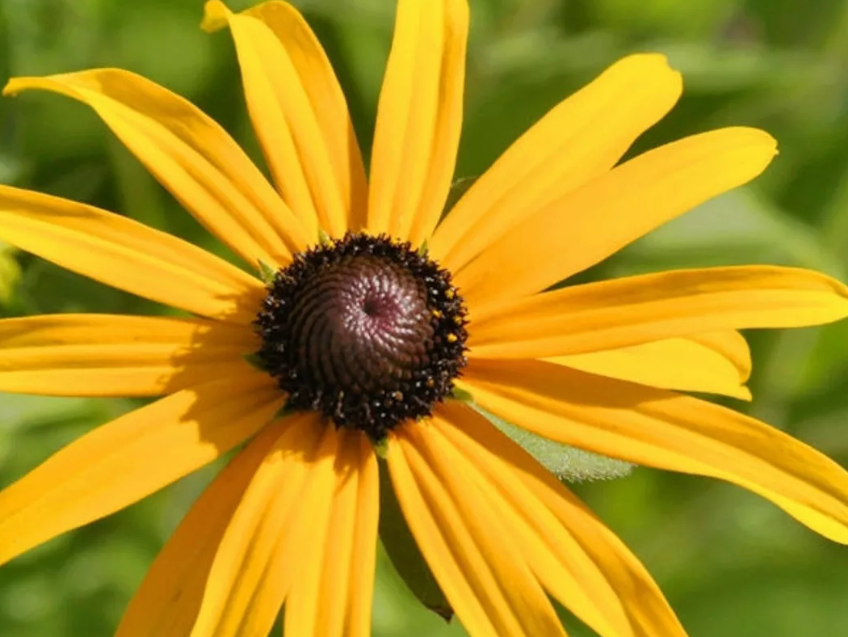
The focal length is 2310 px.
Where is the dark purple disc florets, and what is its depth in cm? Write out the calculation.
Location: (362, 333)
Edges: (260, 311), (463, 352)
Span in the image = √((463 - 260)² + (352 - 311)²) = 207 px
Real span ≈ 1.6 cm
Distance from the camera = focal length · real span / span in the image = 2310 · 1.6 / 207 = 17.9 cm
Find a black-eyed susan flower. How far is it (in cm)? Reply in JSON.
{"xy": [378, 391], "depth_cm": 17.5}
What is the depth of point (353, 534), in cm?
17.2
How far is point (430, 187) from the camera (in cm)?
18.4
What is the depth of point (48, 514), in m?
0.17
